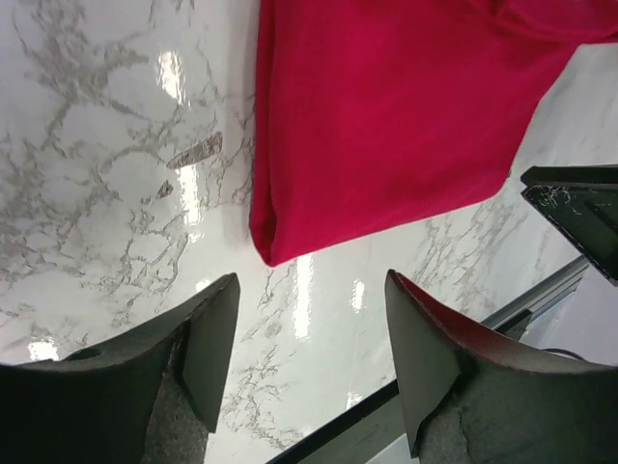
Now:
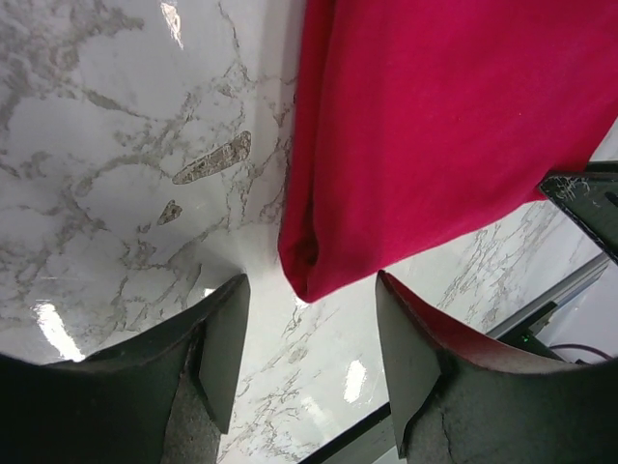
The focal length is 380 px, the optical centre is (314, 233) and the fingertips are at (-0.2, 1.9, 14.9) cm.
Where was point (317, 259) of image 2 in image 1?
[277, 230]
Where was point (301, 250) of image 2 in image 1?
[267, 228]
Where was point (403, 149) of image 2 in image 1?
[338, 146]
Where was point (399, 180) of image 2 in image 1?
[338, 170]
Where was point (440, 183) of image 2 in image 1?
[375, 176]
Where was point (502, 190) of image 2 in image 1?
[434, 186]
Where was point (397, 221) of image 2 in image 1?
[340, 204]
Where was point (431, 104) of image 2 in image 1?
[356, 114]
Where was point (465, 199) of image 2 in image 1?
[400, 191]
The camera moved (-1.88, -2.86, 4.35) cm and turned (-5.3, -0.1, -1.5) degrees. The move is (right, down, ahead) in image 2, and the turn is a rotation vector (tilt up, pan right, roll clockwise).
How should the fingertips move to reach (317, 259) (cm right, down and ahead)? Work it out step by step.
Same point in image 1: (277, 230)
Lens distortion: small
With the camera's turn undone = (277, 230) rotated by (5.3, 0.1, 1.5) degrees = (278, 194)
Shift in y = 194 - 259 = -65 px
Pixels from centre = 194 - 233 = -39 px
Depth = (focal length × move down - pixels from centre × move ahead) / shift = (380 × (-2.86) - (-39) × 4.35) / (-65) = (-1086.8 - (-169.65)) / (-65) = -917.15 / (-65) = 14.1 cm
Right of the camera = (x - centre x) × depth / focal length = (317 - 314) × 14.1 / 380 = 0.1 cm
Down from the camera = (y - centre y) × depth / focal length = (259 - 233) × 14.1 / 380 = 1.0 cm
Offset = (right, down, depth) - fingertips = (0.1, 1.0, 14.1) - (-0.2, 1.9, 14.9) = (0.3, -0.9, -0.8) cm
Between the fingers? maybe
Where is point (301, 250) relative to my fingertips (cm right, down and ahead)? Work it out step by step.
Same point in image 1: (267, 228)
Lens distortion: small
With the camera's turn undone = (267, 228) rotated by (5.3, 0.1, 1.5) degrees = (268, 191)
Shift in y = 191 - 250 = -59 px
Pixels from centre = 191 - 233 = -42 px
Depth = (focal length × move down - pixels from centre × move ahead) / shift = (380 × (-2.86) - (-42) × 4.35) / (-59) = (-1086.8 - (-182.7)) / (-59) = -904.1 / (-59) = 15.3 cm
Right of the camera = (x - centre x) × depth / focal length = (301 - 314) × 15.3 / 380 = -0.5 cm
Down from the camera = (y - centre y) × depth / focal length = (250 - 233) × 15.3 / 380 = 0.7 cm
Offset = (right, down, depth) - fingertips = (-0.5, 0.7, 15.3) - (-0.2, 1.9, 14.9) = (-0.3, -1.2, 0.4) cm
Between the fingers? maybe
